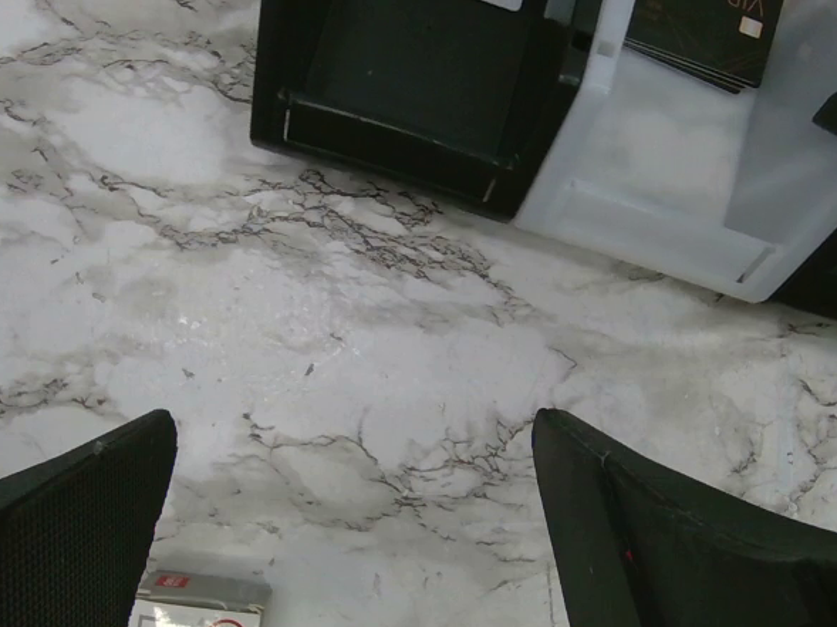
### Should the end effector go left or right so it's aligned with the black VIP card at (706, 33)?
Right.

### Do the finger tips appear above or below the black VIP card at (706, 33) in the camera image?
Below.

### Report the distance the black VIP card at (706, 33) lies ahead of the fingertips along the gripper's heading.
0.231 meters.

